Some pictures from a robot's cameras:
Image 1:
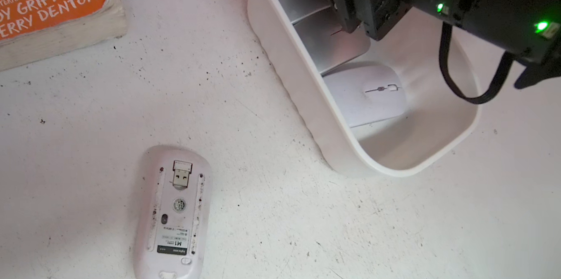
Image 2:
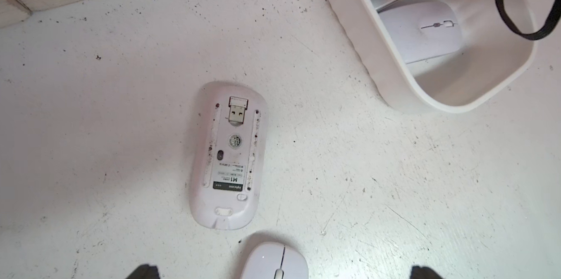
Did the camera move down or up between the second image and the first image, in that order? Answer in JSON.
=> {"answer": "up"}
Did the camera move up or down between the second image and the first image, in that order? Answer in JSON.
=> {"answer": "up"}
